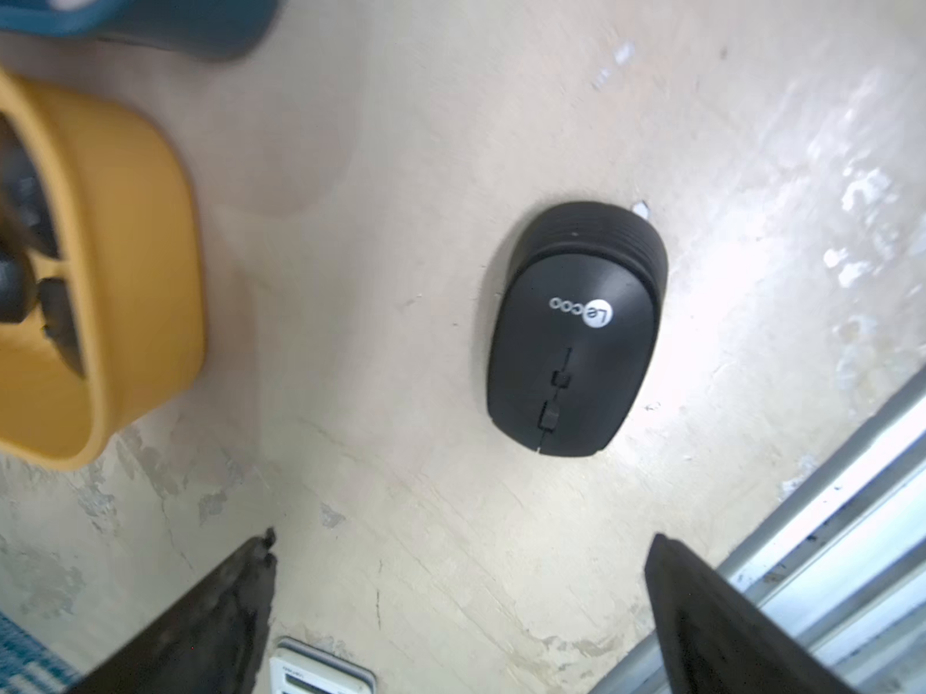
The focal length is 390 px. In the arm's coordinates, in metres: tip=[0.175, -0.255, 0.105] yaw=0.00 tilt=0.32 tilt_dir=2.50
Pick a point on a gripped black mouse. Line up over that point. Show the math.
Gripped black mouse: pixel (588, 264)
Where the gripper would land: (513, 424)
Error right in the picture ≈ 0.024 m
Error up in the picture ≈ 0.061 m
Picture right, in the arm's axes = (cos(yaw), sin(yaw)) = (cos(0.00), sin(0.00)) = (1.000, 0.000)
Picture up, in the arm's axes = (-sin(yaw), cos(yaw)) = (0.000, 1.000)
Move = error right × picture right + error up × picture up = 0.024 × (1.000, 0.000) + 0.061 × (0.000, 1.000) = (0.024, 0.061) m
Goal = tip + move = (0.175, -0.255) + (0.024, 0.061) = (0.199, -0.194) m
Length of the move = √(0.024² + 0.061²) = 0.066 m
Lined up before the move (within 0.02 m)? 0.066 ≥ 0.02, so no
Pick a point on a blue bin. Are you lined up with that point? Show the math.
Blue bin: pixel (213, 30)
Where the gripper would land: (513, 424)
Error right in the picture ≈ -0.111 m
Error up in the picture ≈ 0.136 m
Picture right, in the arm's axes = (cos(yaw), sin(yaw)) = (cos(0.00), sin(0.00)) = (1.000, 0.000)
Picture up, in the arm's axes = (-sin(yaw), cos(yaw)) = (0.000, 1.000)
Move = error right × picture right + error up × picture up = -0.111 × (1.000, 0.000) + 0.136 × (0.000, 1.000) = (-0.111, 0.136) m
Goal = tip + move = (0.175, -0.255) + (-0.111, 0.136) = (0.064, -0.119) m
Length of the move = √((-0.111)² + 0.136²) = 0.176 m
Lined up (within 0.02 m)? 0.176 ≥ 0.02, so no
